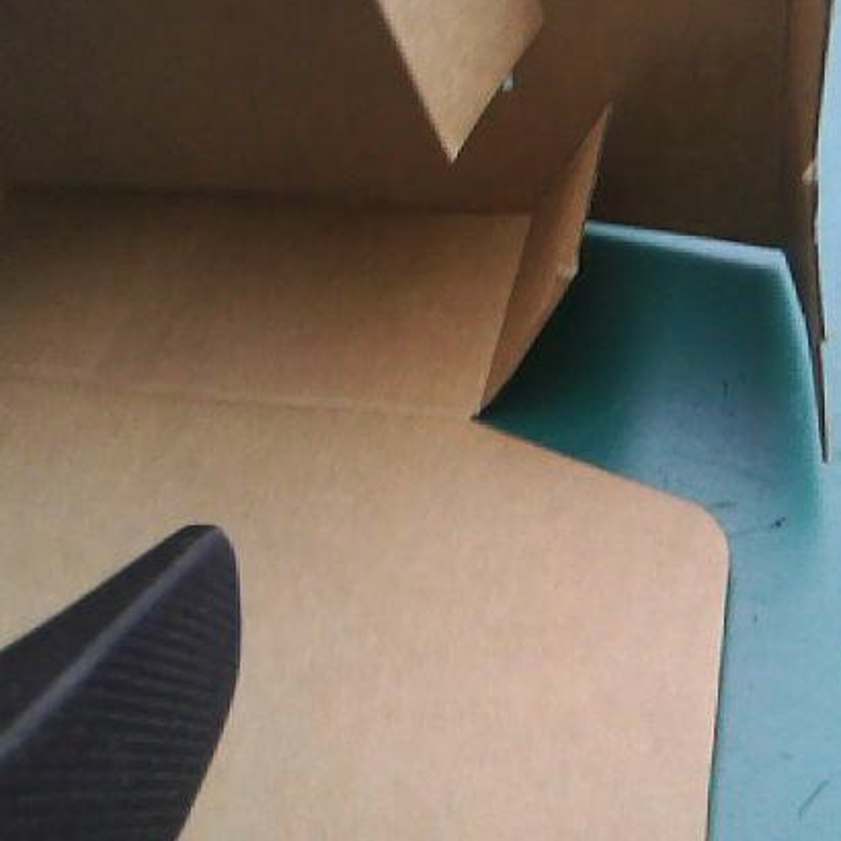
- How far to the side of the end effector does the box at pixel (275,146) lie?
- 101mm left
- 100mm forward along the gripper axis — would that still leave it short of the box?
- yes
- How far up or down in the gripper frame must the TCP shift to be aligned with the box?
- 4mm up
